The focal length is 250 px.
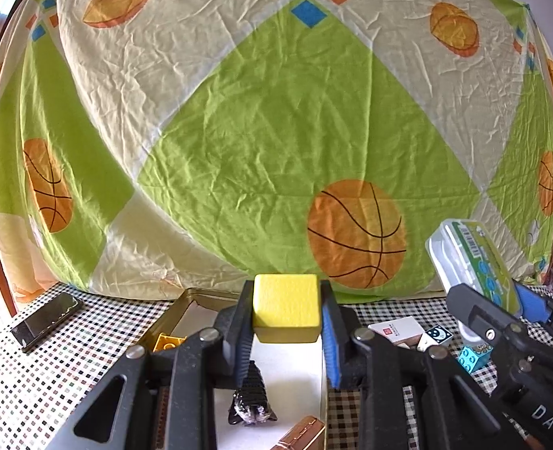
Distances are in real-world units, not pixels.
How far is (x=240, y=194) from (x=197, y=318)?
182 millimetres

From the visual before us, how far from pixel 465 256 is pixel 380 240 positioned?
0.219 m

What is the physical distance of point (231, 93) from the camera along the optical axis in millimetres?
259

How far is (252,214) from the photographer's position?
0.305 m

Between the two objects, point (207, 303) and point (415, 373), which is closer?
point (415, 373)

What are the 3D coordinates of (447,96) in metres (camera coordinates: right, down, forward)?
(0.255, -0.195, 0.267)

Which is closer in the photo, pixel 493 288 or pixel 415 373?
pixel 415 373

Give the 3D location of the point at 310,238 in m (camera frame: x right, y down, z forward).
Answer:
(0.044, 0.018, 0.314)

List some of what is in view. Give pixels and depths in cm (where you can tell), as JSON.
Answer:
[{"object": "dark phone", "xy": [46, 319]}, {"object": "basketball-print sheet", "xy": [274, 131], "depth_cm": 27.6}, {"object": "small dice-like cube", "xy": [439, 335], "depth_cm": 25.0}, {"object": "cyan toy brick", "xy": [473, 357], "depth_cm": 19.8}, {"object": "yellow block", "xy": [286, 307], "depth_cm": 9.6}, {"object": "white card box", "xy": [397, 331], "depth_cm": 27.7}]

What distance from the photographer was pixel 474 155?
11.51 inches

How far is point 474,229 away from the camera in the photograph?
0.118 meters

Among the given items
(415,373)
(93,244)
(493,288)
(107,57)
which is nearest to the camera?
(415,373)

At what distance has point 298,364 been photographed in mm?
256

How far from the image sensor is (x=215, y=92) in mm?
259

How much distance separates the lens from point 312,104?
269 mm

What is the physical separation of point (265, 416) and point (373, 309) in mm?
276

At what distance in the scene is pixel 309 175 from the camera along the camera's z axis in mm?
293

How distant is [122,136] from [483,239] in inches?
15.45
